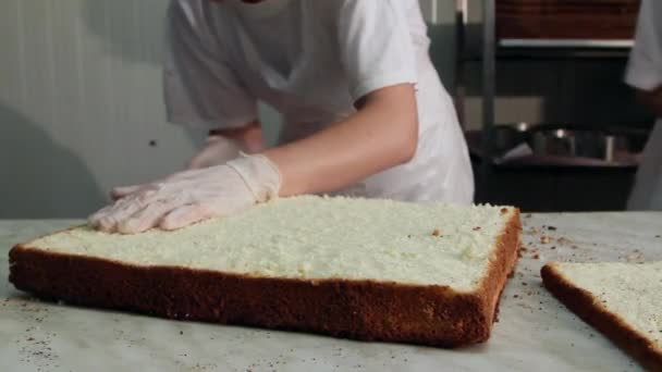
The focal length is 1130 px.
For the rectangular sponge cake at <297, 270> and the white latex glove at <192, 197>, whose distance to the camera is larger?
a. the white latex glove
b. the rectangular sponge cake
a
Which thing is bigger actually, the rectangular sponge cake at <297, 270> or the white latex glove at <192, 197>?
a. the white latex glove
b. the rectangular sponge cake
b
